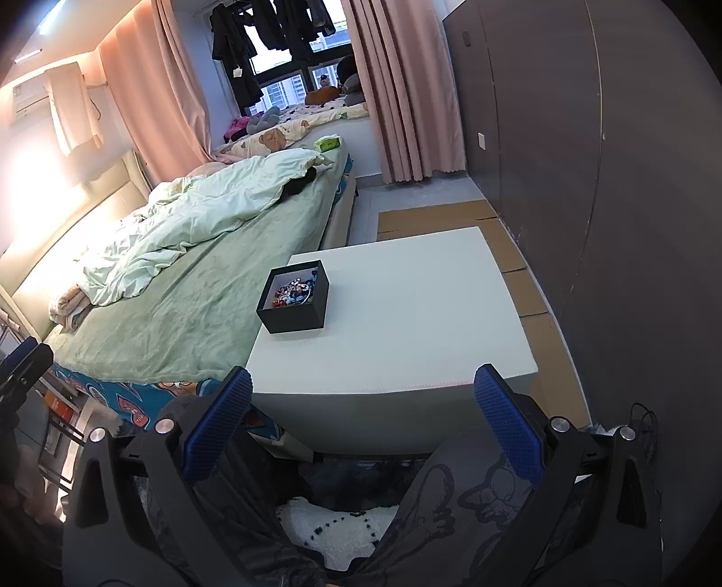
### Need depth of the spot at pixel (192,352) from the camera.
Approx. 49.7 centimetres

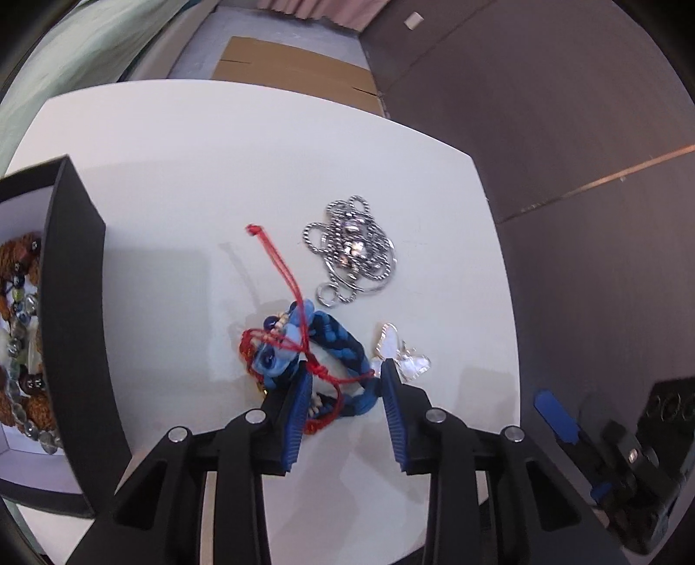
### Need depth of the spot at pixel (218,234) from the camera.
Approx. 12.3 centimetres

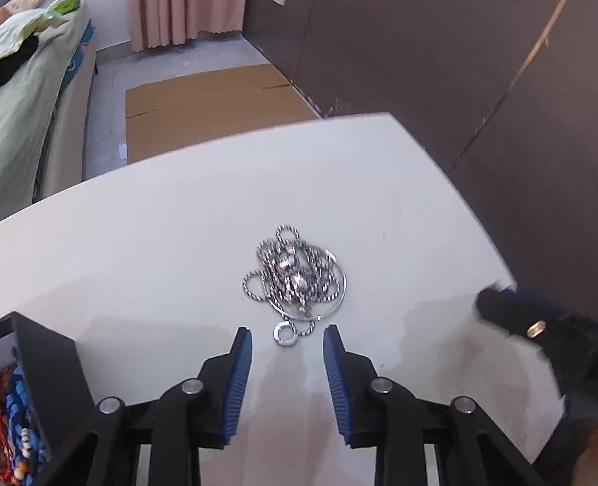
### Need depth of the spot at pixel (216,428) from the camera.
Approx. 6.0 centimetres

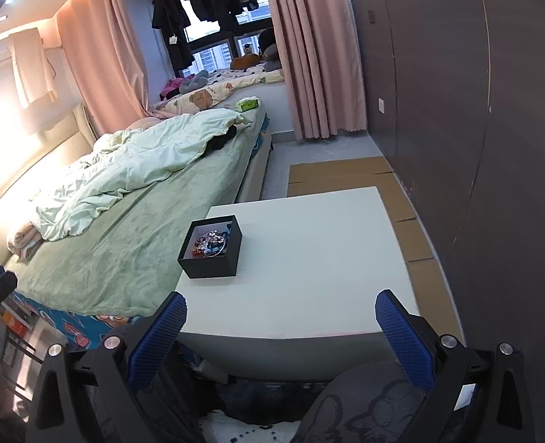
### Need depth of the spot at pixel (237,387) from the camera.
Approx. 63.6 centimetres

